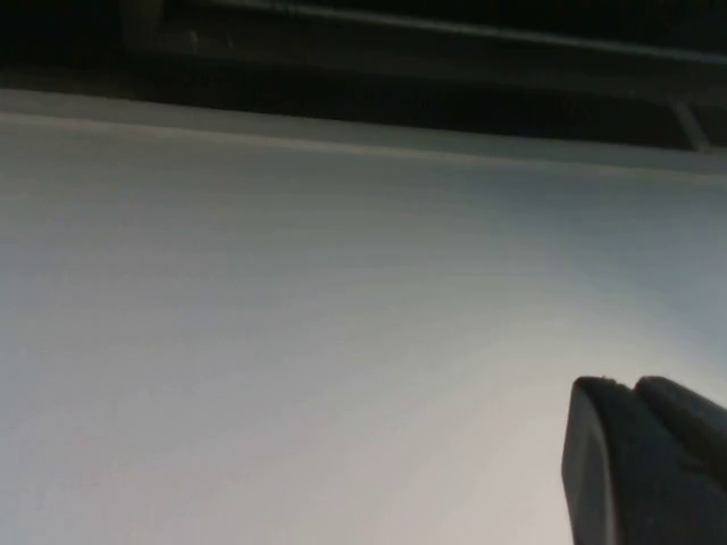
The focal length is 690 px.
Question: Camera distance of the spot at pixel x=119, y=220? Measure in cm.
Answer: 65.3

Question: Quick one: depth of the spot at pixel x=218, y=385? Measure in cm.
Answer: 53.1

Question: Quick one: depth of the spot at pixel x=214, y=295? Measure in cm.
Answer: 60.0

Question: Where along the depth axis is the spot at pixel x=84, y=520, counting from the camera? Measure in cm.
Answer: 44.0

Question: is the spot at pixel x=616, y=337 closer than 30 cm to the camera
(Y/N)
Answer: N

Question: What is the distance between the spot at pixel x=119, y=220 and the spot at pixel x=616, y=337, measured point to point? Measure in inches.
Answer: 18.6

